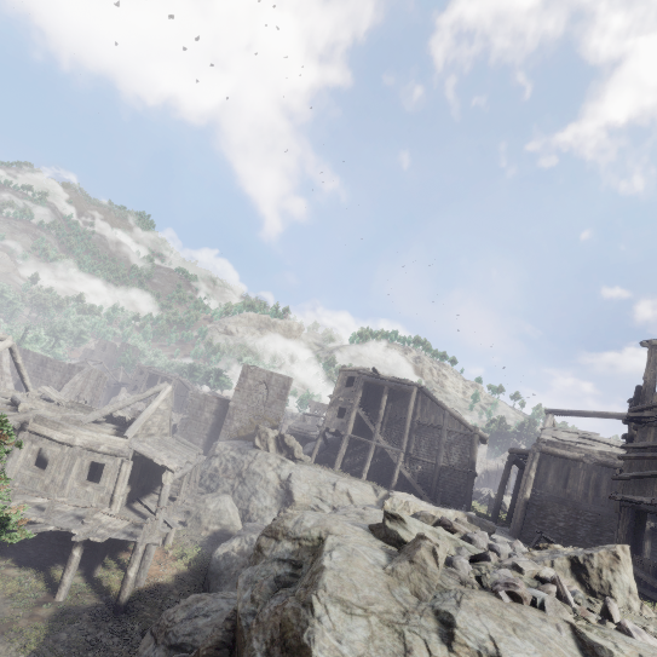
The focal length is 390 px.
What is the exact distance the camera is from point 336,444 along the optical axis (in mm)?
34225

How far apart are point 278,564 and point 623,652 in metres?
5.86

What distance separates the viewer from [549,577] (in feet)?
26.0

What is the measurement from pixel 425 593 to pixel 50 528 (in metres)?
14.6

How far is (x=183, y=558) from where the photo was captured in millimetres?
18734

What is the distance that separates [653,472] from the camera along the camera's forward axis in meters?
12.8

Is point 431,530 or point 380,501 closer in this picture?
point 431,530

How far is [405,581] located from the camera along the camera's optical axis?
6411mm

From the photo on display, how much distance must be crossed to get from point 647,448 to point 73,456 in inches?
903

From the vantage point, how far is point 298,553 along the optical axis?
789 centimetres

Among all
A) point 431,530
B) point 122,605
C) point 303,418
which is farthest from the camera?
point 303,418

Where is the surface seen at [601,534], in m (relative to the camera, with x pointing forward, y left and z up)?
(19.27, -13.56, -10.39)

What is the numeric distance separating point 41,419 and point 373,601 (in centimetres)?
1771

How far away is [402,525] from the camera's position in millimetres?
8810

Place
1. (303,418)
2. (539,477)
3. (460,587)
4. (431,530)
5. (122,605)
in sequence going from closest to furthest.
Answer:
(460,587) < (431,530) < (122,605) < (539,477) < (303,418)

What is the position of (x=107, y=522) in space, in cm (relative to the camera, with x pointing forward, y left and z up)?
(1540, 929, -820)

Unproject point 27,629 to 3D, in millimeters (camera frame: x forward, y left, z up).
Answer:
(11504, 9667, -9719)

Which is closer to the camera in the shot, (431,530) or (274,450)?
(431,530)

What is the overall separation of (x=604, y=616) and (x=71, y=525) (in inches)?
658

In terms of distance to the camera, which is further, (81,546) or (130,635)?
(81,546)

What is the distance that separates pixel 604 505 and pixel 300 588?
66.1 ft

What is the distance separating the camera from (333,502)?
25356mm

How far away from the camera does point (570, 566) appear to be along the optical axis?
967 centimetres
